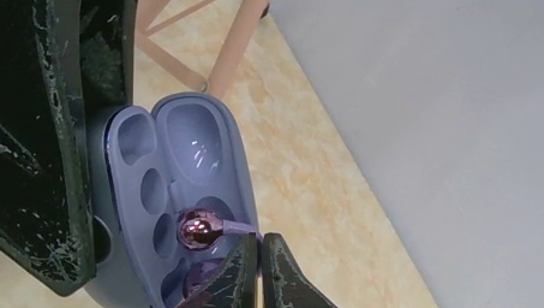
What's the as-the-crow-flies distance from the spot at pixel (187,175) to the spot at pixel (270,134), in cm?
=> 38.1 centimetres
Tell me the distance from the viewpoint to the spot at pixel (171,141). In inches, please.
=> 6.1 inches
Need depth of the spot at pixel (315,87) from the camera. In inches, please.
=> 23.8 inches
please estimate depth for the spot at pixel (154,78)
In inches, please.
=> 18.5 inches
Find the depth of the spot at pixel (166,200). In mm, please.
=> 151 millimetres
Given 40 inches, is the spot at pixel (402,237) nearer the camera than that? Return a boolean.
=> True
